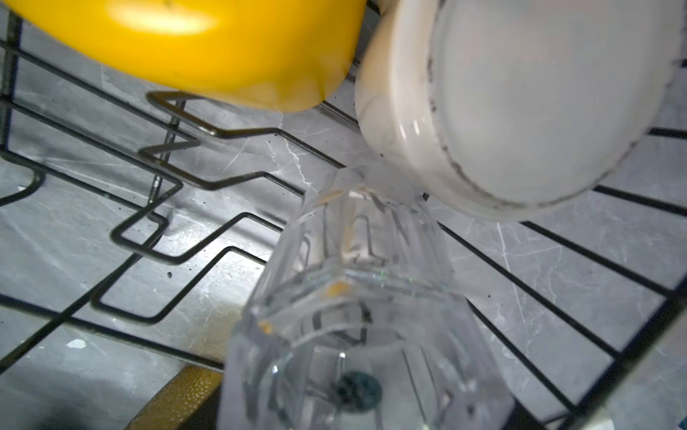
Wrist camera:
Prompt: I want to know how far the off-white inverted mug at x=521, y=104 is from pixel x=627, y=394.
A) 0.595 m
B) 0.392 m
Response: B

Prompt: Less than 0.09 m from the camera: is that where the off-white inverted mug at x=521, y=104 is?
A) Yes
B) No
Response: A

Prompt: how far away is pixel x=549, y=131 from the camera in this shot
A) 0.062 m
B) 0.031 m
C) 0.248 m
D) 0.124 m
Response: A

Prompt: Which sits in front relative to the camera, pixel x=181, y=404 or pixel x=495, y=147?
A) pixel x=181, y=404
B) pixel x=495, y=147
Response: B

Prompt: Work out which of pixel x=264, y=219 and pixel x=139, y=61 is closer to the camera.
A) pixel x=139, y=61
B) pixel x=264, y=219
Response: A

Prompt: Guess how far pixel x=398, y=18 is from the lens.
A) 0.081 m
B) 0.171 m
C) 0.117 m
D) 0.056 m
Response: D

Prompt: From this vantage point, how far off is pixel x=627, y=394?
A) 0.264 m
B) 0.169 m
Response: A

